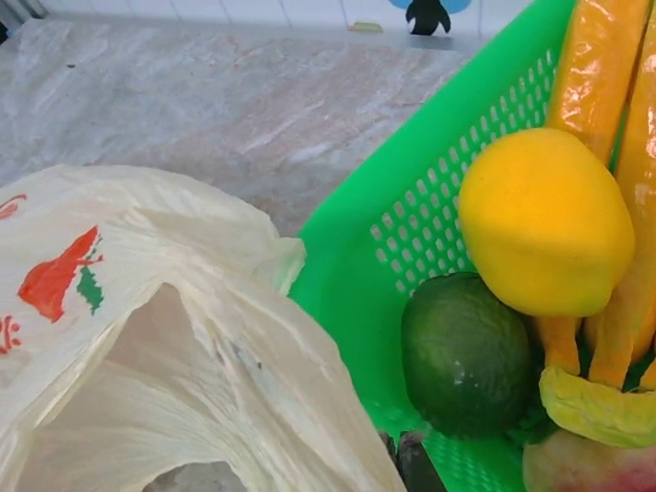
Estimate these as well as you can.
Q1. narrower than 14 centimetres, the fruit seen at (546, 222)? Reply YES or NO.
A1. YES.

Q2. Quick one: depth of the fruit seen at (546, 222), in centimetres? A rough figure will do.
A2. Approx. 17 centimetres.

